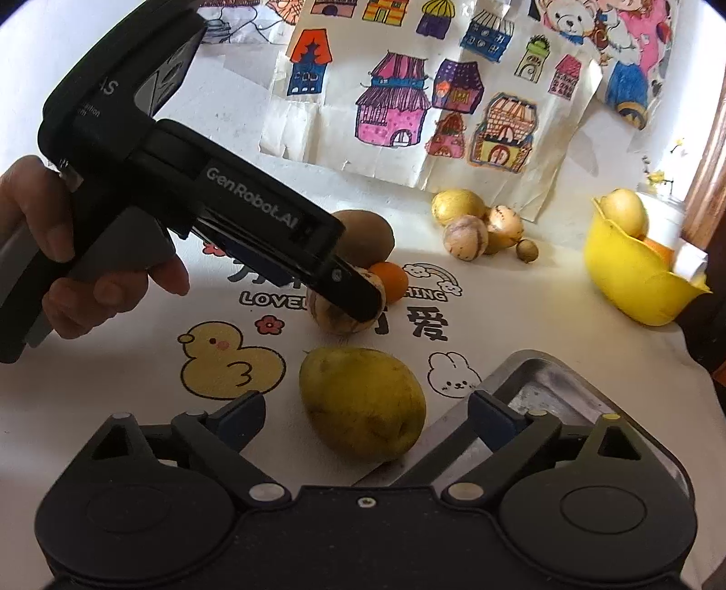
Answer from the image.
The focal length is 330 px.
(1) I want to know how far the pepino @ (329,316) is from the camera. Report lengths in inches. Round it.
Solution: 8
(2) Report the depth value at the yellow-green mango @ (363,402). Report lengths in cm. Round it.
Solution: 13
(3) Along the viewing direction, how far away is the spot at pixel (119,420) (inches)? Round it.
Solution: 3
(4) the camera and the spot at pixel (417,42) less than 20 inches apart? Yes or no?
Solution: yes
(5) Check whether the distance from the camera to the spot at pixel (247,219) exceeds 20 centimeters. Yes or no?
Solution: no
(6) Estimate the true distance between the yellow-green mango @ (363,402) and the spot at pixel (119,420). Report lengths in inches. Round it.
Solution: 4
